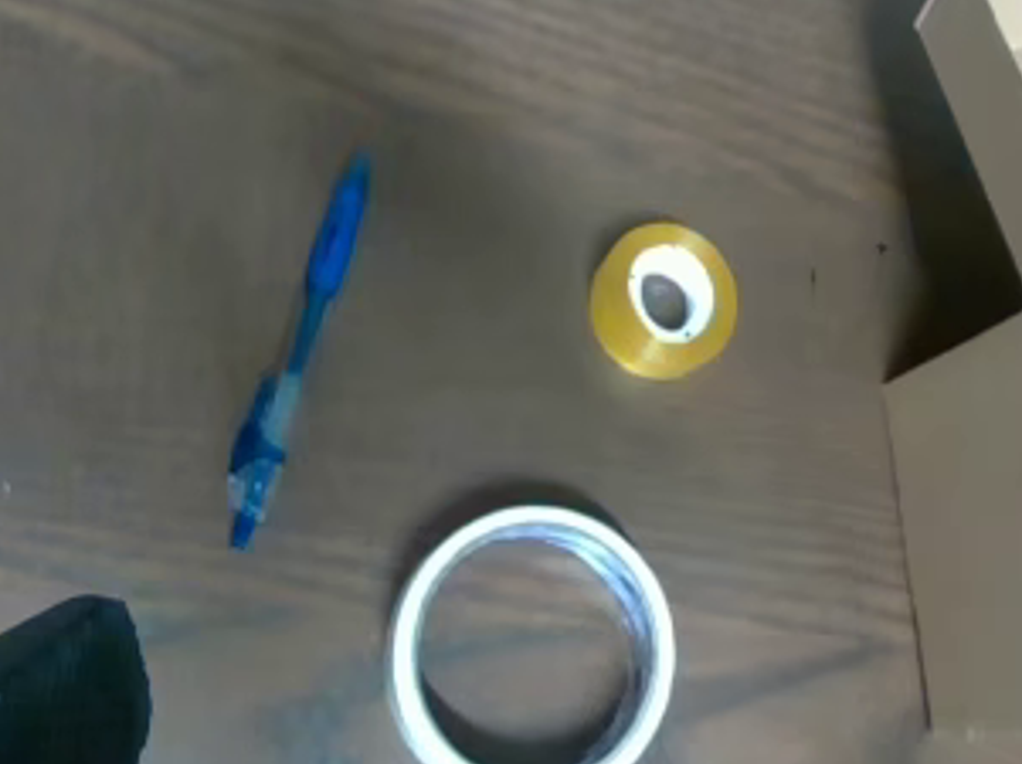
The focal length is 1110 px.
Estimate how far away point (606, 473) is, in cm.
39.9
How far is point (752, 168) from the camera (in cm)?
46.8
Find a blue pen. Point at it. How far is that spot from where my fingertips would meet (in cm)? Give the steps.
Where the fingertips would meet: at (630, 660), depth ≈ 9.5 cm
Blue pen: at (263, 443), depth ≈ 35.3 cm
Ahead = object depth - fingertip depth = 35.3 - 9.5 = 25.8 cm
Right of the fingertips ≈ -12.0 cm
Down from the fingertips ≈ 2.2 cm
Distance = √(ahead² + right² + down²) = √(25.8² + (-12.0)² + 2.2²) = 28.5 cm
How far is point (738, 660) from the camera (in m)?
0.390
